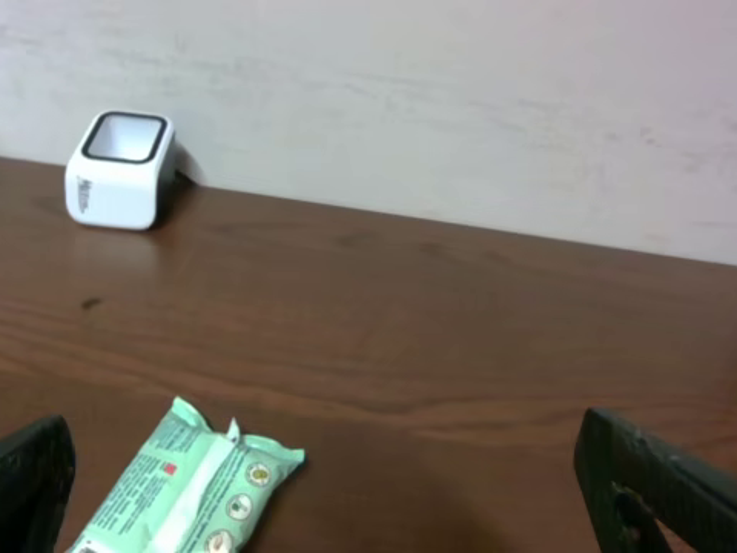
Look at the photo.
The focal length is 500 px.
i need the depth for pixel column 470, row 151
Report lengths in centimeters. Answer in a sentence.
The z-distance from the camera to pixel column 470, row 151 is 57.9 cm.
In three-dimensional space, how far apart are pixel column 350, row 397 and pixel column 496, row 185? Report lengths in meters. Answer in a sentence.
Pixel column 496, row 185 lies at a distance from pixel column 350, row 397 of about 0.360 m.
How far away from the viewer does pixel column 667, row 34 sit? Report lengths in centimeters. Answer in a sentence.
From the viewpoint of this photo, pixel column 667, row 34 is 52.3 cm away.
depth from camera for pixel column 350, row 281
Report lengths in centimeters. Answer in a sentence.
The z-distance from the camera to pixel column 350, row 281 is 46.5 cm.
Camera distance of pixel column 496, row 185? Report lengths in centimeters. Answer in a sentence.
Pixel column 496, row 185 appears at a camera distance of 60.0 cm.
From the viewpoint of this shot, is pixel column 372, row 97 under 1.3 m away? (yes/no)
yes
